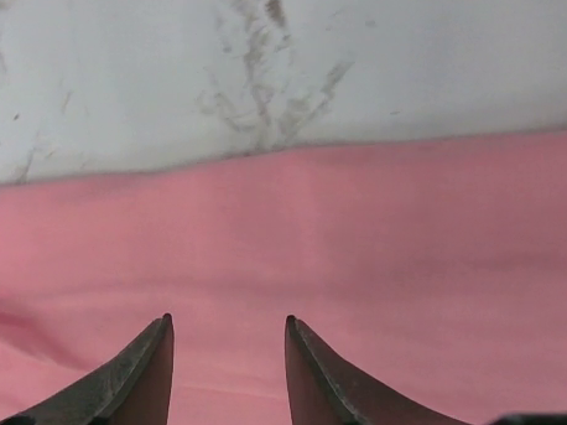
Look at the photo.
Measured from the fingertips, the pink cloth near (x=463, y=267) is 4 inches away.
